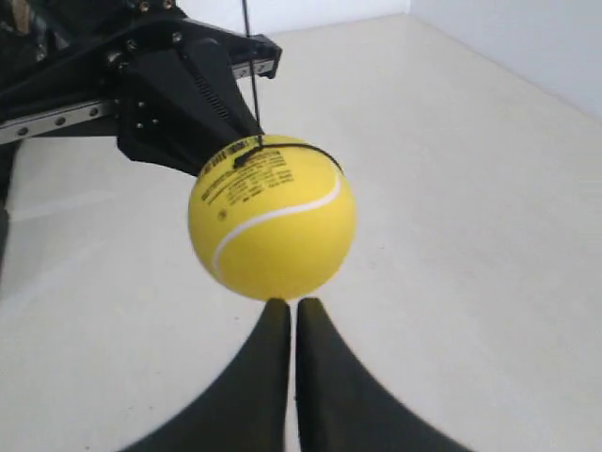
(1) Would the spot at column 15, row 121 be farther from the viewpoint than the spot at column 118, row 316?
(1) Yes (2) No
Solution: 2
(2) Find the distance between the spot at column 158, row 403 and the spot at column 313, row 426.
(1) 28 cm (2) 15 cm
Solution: 1
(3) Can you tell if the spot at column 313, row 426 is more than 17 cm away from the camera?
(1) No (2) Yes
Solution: 1
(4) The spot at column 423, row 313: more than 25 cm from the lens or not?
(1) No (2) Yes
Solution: 2
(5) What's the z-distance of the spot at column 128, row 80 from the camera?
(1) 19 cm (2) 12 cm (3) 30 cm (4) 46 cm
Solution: 1
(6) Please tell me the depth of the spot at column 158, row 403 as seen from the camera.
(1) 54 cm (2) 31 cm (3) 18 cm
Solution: 2
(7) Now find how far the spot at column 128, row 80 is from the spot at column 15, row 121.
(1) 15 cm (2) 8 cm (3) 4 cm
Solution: 3
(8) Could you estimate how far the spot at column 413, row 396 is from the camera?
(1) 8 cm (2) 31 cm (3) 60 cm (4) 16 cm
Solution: 2
